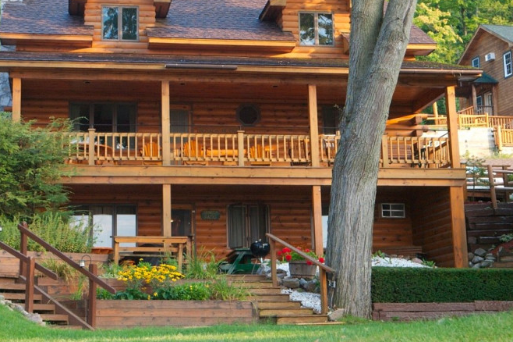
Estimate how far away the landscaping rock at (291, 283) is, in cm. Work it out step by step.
Edges: (280, 281), (300, 284)
Real span ≈ 38.7 cm
Span in the image = √((300 - 280)² + (284 - 281)²) = 20 px
Focal length ≈ 810 px
Depth = focal length · real span / span in the image = 810 · 38.7 / 20 = 1567.4 cm
